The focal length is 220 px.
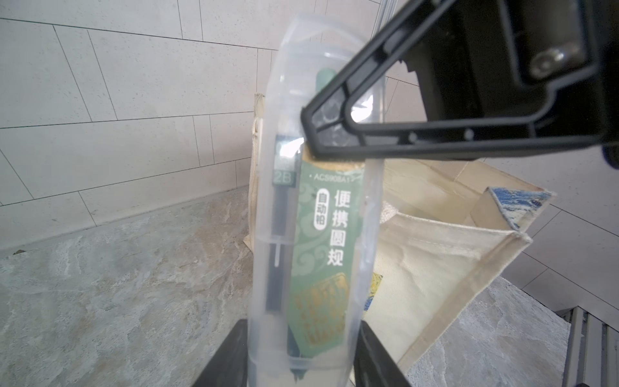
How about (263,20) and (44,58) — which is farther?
(263,20)

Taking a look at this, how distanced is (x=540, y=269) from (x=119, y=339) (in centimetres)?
84.2

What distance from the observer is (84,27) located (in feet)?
1.101

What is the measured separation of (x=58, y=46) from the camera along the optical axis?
13.01 inches

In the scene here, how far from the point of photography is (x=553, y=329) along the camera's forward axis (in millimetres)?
433

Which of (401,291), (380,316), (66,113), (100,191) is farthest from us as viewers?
(100,191)

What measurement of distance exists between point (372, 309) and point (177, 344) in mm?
284

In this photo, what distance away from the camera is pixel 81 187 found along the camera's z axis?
1.438 ft

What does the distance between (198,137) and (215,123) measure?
0.169ft

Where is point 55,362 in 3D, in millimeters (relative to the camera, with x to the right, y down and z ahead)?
(-320, 195, 281)

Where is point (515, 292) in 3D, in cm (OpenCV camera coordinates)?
(48.7, 18.8, 48.8)

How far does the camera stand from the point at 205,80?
46.0 cm

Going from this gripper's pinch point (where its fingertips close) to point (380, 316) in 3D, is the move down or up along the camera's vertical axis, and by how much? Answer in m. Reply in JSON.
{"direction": "down", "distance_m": 0.063}

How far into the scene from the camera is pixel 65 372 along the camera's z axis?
10.82 inches

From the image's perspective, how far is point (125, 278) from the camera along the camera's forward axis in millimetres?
376

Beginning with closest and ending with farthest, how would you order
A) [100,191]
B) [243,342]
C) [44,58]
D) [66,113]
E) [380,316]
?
[243,342] → [380,316] → [44,58] → [66,113] → [100,191]

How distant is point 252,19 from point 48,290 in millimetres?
583

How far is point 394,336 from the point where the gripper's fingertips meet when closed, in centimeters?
19.1

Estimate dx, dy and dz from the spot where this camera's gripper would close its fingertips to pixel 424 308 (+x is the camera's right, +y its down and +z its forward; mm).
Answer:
(117, 43, 109)

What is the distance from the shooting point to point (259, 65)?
0.506 m

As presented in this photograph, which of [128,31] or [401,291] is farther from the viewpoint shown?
[128,31]

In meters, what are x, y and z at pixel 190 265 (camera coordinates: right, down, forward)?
(-0.210, 0.111, 0.413)

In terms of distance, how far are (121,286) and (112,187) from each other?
21.9cm

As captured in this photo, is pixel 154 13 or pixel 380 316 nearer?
pixel 380 316

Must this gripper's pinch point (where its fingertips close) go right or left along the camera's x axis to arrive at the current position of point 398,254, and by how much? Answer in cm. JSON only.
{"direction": "right", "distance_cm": 8.7}

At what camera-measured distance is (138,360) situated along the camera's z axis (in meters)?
0.296

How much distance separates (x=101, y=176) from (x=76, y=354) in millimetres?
310
